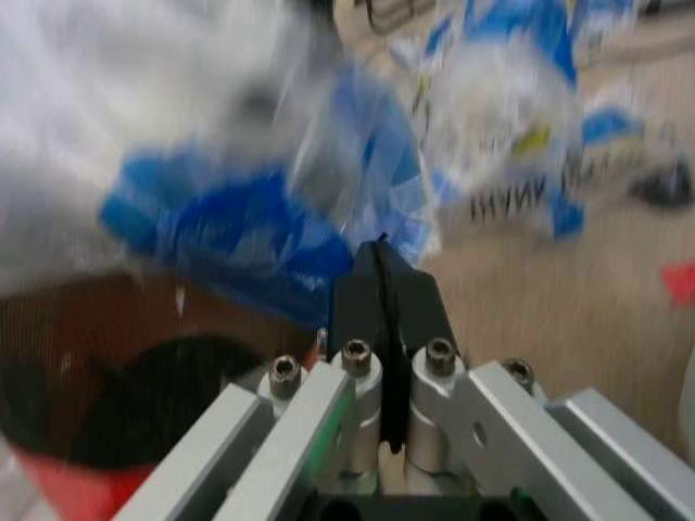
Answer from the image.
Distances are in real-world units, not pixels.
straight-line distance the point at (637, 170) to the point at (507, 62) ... 26.8 cm.
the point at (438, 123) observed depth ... 50.3 cm.
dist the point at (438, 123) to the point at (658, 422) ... 35.5 cm.
